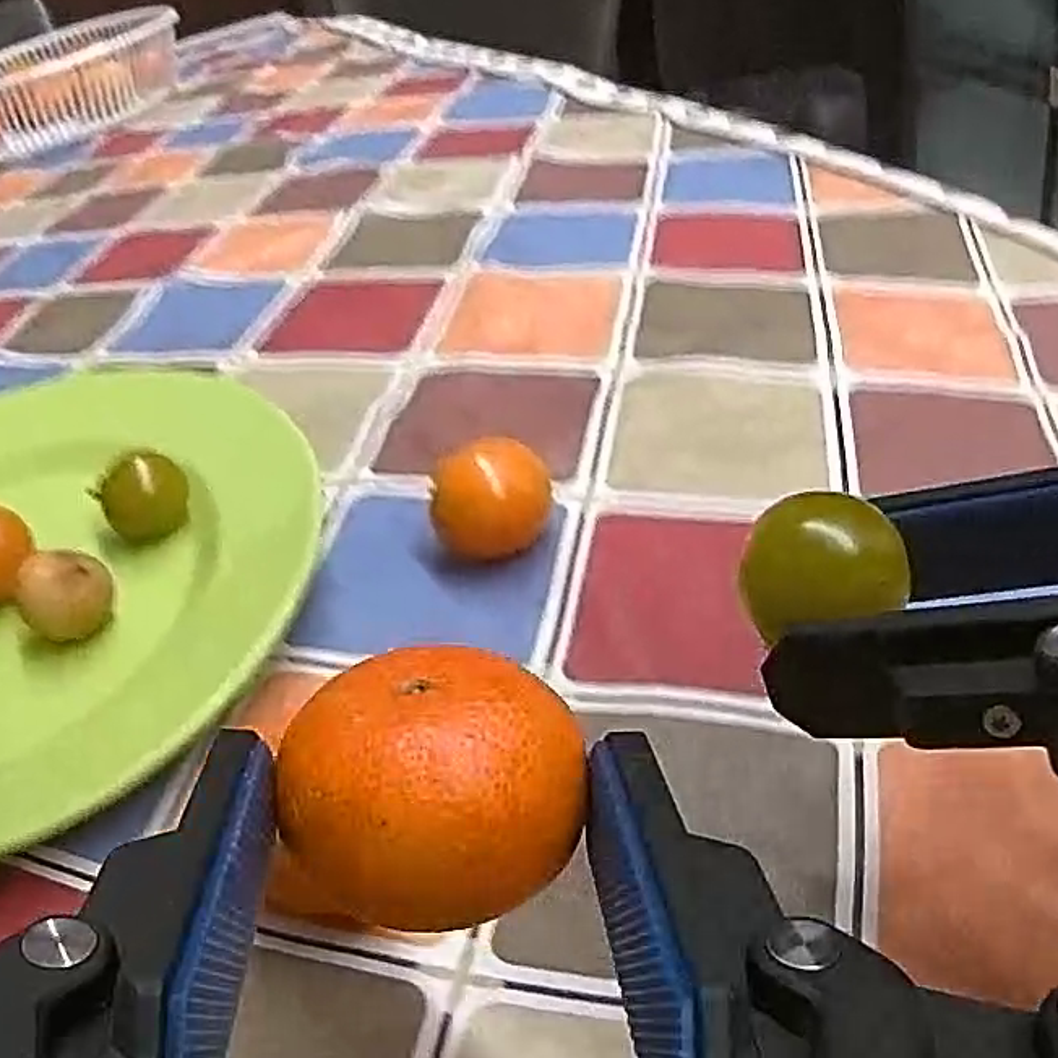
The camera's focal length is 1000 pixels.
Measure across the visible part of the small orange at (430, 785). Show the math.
Physical size ≈ 3.6 cm
Endpoints: (430, 646), (430, 930)
Size in pixels = 930 − 646 = 284 px
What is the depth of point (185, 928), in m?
0.083
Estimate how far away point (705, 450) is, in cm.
30.2
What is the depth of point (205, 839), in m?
0.097
